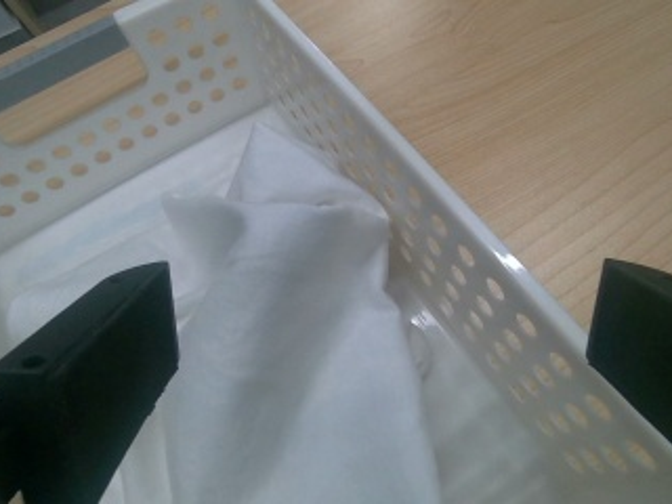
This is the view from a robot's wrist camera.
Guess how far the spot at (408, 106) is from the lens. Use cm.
Roughly 28.0 cm from the viewpoint.
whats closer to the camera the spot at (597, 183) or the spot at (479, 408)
The spot at (479, 408) is closer to the camera.
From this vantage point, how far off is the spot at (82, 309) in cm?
Close to 7.3 cm.
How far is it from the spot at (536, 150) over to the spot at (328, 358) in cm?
16.7 cm
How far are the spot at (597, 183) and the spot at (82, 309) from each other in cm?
Around 25.2 cm.
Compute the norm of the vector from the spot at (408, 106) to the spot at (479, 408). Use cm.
Roughly 17.8 cm.
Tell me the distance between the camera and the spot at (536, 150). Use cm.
That's 25.6 cm.
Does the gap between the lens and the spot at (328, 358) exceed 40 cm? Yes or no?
no
